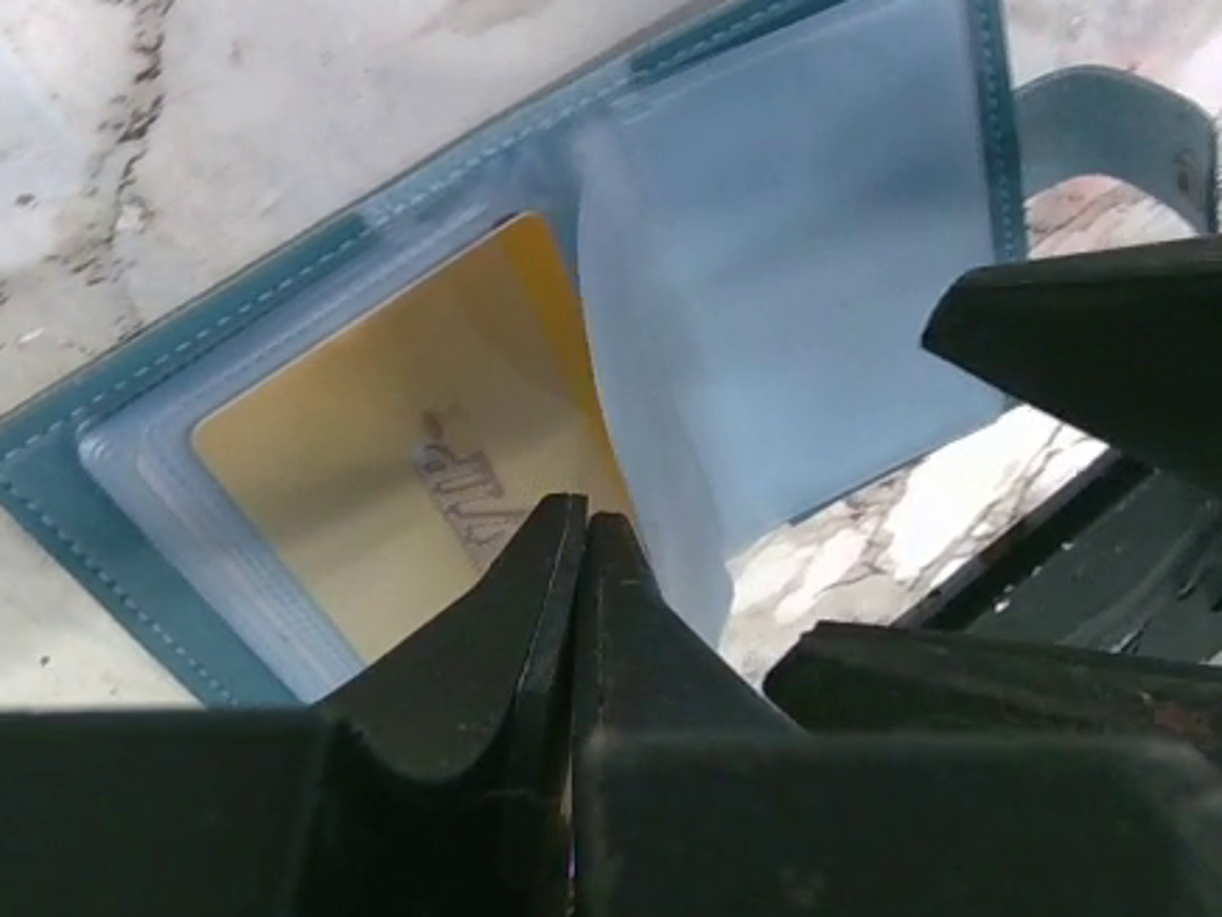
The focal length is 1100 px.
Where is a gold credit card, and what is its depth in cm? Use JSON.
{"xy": [388, 458], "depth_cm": 15.3}
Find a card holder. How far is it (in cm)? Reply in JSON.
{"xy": [763, 189], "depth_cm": 16.8}
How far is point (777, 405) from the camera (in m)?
0.193
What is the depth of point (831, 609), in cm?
25.5
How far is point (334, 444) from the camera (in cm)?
14.7
